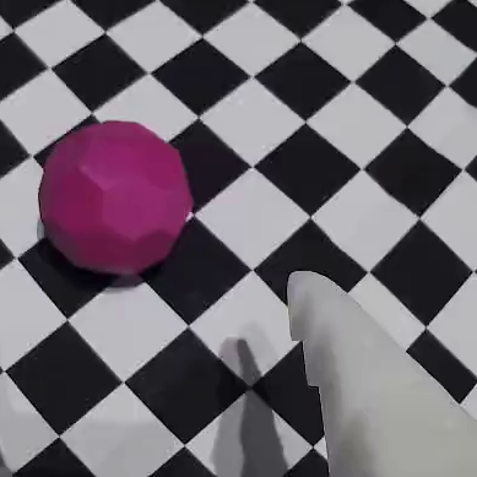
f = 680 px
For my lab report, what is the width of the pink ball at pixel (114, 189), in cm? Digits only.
3.2
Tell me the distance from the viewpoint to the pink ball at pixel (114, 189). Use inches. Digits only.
5.2
